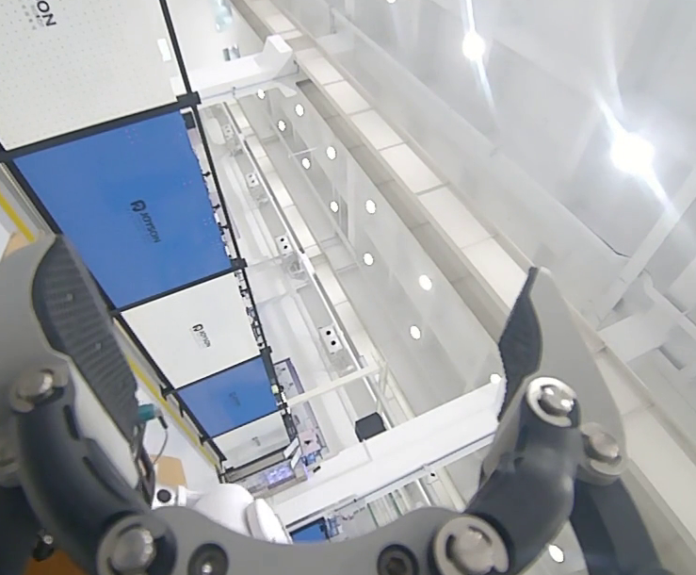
> Please report the distance between the lens and the spot at pixel x=33, y=94. (Unit: centimetres) Number only.
199
> Need depth of the spot at pixel x=138, y=58 from the camera. (Unit: centimetres) Number only.
208
> How far from the spot at pixel x=144, y=230 is the spot at pixel x=79, y=186, in centimetres? Number only.
52
> What distance is there between the spot at pixel x=175, y=393 and the spot at pixel x=138, y=58, in centimetres? Number only.
329
> Camera-to-spot at pixel x=175, y=393 range, in centimetres? Number only.
442
